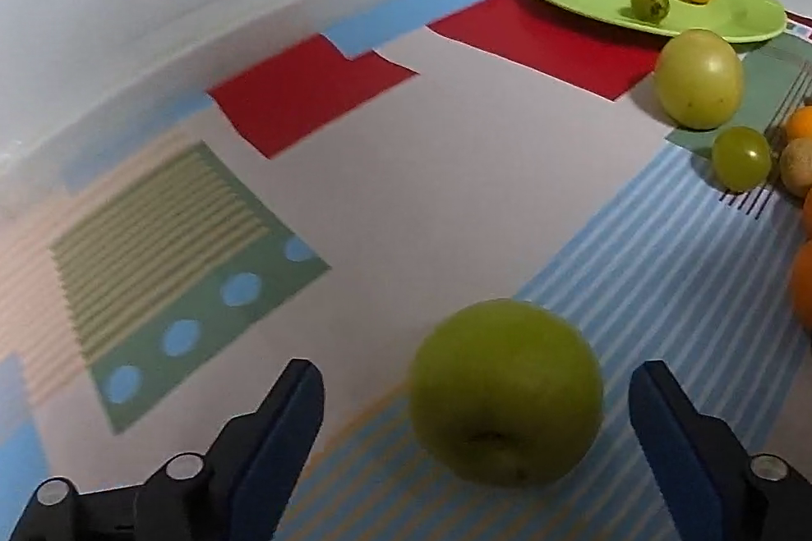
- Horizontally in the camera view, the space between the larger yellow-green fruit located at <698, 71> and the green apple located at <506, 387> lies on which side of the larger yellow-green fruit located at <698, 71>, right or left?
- Left
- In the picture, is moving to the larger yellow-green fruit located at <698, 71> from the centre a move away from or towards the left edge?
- Away from
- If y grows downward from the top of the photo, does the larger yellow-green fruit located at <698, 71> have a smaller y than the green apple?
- Yes
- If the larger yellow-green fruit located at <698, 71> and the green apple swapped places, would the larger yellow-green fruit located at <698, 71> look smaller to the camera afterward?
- No
